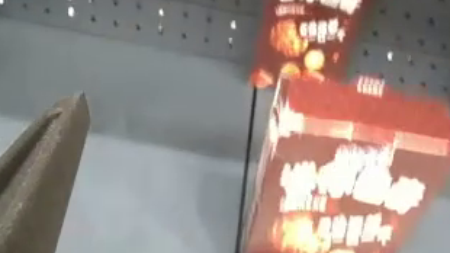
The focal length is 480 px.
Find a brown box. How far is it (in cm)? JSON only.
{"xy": [360, 151], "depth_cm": 23.6}
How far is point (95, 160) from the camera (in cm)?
39.7
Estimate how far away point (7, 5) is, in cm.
52.6
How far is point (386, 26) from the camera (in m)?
0.517
